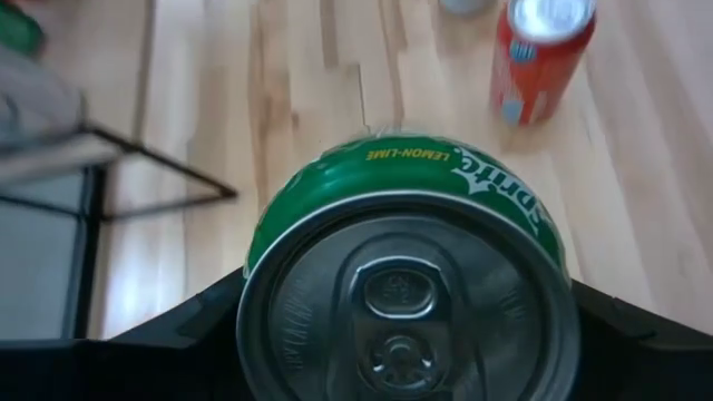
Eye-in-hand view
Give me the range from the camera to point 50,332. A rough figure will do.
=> 43 centimetres
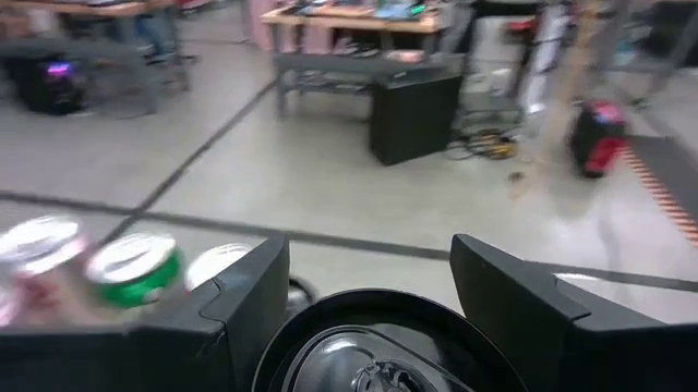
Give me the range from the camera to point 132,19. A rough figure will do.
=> 284 centimetres
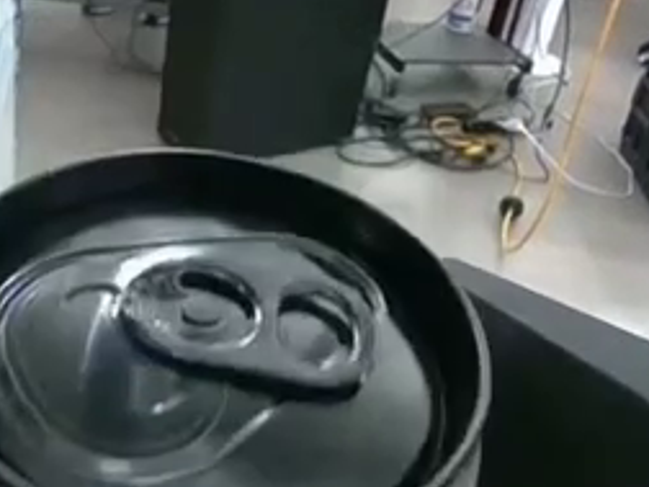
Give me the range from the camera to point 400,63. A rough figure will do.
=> 302 centimetres
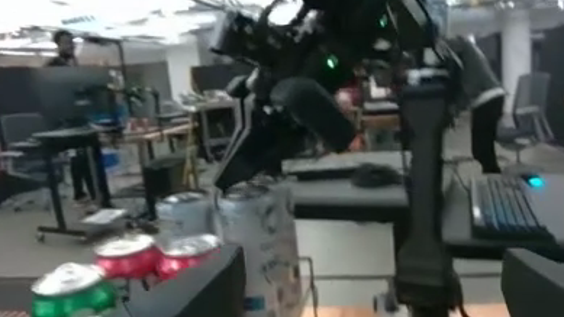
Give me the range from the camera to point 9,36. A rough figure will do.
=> 489 centimetres
